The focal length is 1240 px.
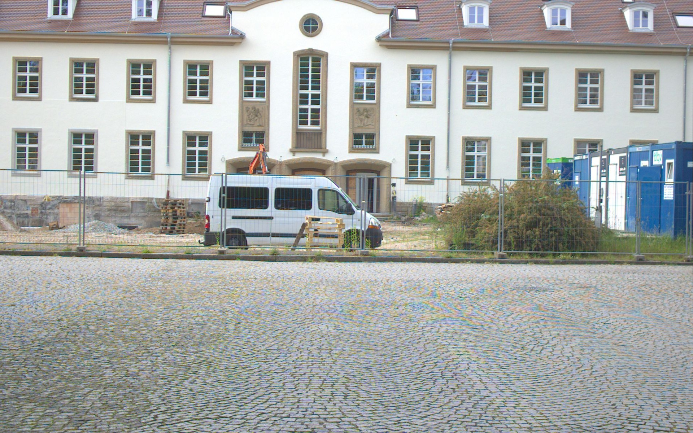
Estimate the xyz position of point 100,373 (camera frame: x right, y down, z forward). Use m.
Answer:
(-2.07, 1.36, 10.47)

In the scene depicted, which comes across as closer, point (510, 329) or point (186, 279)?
point (510, 329)

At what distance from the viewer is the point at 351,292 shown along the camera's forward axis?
1891 centimetres

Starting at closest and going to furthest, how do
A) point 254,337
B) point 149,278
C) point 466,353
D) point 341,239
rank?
point 466,353 → point 254,337 → point 149,278 → point 341,239

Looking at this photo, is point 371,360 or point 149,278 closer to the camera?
point 371,360

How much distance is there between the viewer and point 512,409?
8.83 meters

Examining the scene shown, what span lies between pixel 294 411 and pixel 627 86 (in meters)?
59.3

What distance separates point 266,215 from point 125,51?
30.8m

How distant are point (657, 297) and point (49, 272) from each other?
1046cm

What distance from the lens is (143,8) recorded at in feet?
215

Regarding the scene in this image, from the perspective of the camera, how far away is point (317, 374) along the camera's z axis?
10188 millimetres

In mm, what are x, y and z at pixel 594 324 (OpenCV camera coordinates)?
(3070, 1372, 15167)

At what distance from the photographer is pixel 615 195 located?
4205 centimetres

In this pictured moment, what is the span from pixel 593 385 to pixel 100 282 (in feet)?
38.1

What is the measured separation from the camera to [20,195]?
6480 cm

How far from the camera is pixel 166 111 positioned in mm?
64856

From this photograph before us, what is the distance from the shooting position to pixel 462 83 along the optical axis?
6506 centimetres

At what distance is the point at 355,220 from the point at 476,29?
1328 inches

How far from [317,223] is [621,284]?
13174 millimetres

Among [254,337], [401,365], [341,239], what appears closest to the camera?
[401,365]

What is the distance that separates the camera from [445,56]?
214 ft

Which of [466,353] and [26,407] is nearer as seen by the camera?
[26,407]

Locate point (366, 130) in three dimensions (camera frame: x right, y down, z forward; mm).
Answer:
(1169, -4263, 65240)
